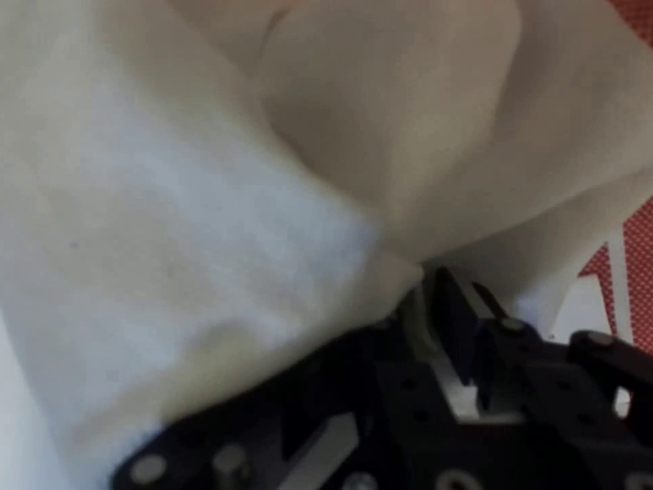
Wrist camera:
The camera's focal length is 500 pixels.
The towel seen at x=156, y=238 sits 10.6 centimetres from the camera.
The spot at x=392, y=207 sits 12.1 centimetres from the camera.
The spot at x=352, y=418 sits 12.4 centimetres from the camera.
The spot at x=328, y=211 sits 10.4 centimetres from the camera.
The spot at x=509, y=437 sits 9.3 centimetres from the camera.
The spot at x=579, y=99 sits 12.7 centimetres from the camera.
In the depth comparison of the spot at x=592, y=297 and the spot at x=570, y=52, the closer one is the spot at x=570, y=52.
